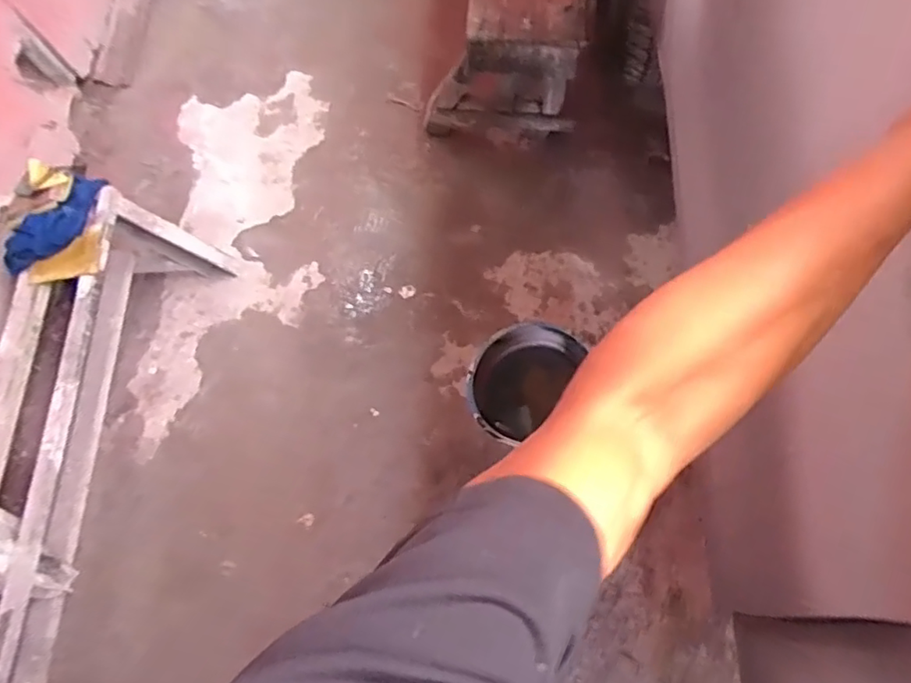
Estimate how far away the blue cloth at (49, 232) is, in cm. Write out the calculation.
Opposite edges: (5, 265), (107, 182)
Real span ≈ 27.8 cm
Apparent span = sqrt((107 - 5)^2 + (265 - 182)^2) = 132 px
Focal length ≈ 590 px
Depth = focal length * real span / apparent span = 590 * 27.8 / 132 = 124.3 cm
